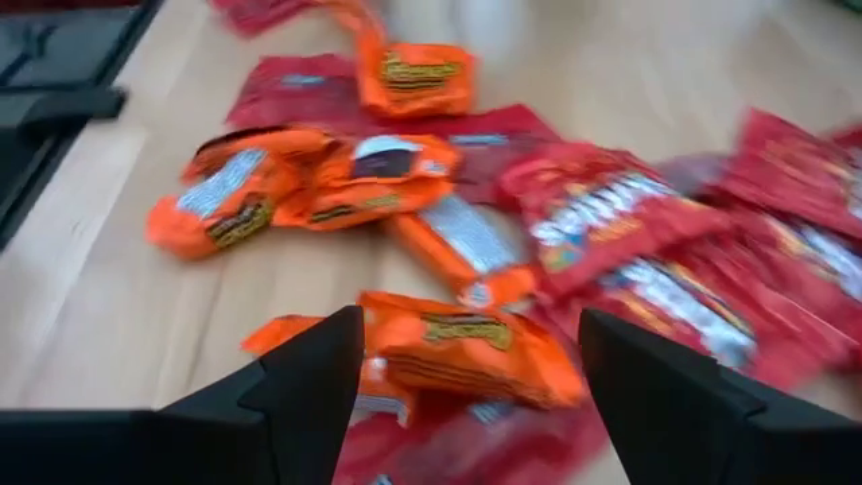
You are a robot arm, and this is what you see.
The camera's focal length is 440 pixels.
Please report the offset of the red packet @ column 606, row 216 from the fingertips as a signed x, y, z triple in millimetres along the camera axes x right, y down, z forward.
(54, -29, 52)

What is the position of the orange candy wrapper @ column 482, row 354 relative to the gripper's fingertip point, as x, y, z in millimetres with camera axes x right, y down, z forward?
(5, 16, 27)

